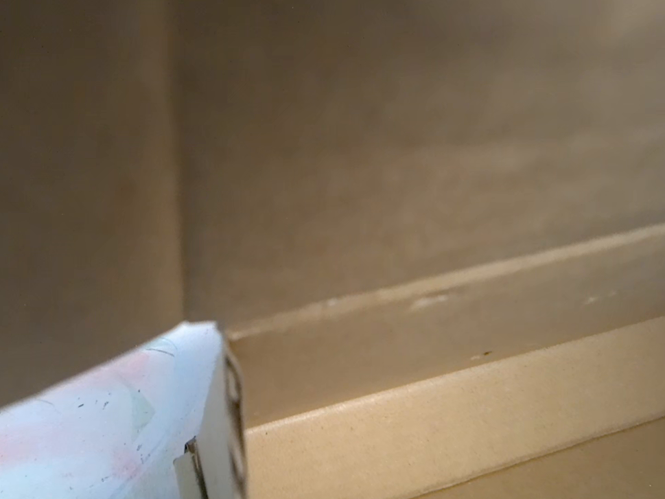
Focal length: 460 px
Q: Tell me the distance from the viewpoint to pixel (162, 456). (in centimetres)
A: 21.7 cm
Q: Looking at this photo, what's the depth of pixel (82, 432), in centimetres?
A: 21.8 cm
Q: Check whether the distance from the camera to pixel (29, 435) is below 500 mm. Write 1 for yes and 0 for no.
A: 1
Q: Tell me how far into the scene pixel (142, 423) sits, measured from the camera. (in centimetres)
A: 22.9 cm
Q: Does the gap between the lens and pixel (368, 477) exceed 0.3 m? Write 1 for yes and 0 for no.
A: 0
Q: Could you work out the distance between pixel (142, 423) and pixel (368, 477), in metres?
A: 0.119 m
